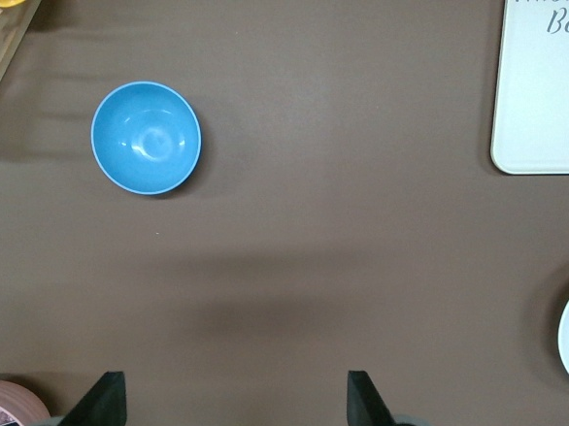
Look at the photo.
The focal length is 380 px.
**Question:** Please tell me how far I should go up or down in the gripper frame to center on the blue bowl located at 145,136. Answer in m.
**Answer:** up 0.17

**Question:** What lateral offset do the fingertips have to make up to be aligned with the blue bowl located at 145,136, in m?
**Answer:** left 0.14

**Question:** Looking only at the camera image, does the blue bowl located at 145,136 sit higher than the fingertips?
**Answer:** yes

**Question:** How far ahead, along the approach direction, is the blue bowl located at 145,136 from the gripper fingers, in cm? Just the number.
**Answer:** 34

